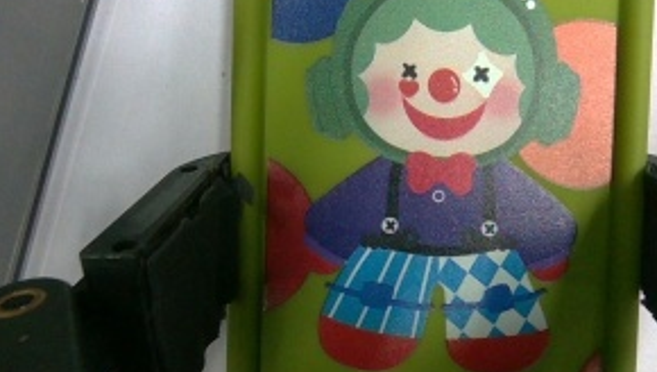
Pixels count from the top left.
Using depth, how far is the spot at <345, 316> from the spot at <592, 35>, in inches? Return JSON.
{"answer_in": 2.5}

Find the distance between the spot at <592, 35> and the camera. Use inches. Return JSON.
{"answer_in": 3.0}

I'd like the distance from the camera to the spot at <372, 341>. Use inches. Return JSON.
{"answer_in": 3.4}

So how far is the spot at <257, 19> from the spot at <372, 341>, in inches? Return JSON.
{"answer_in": 2.3}

What's the depth of the spot at <372, 327> in this frame, in inches? Return JSON.
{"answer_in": 3.4}

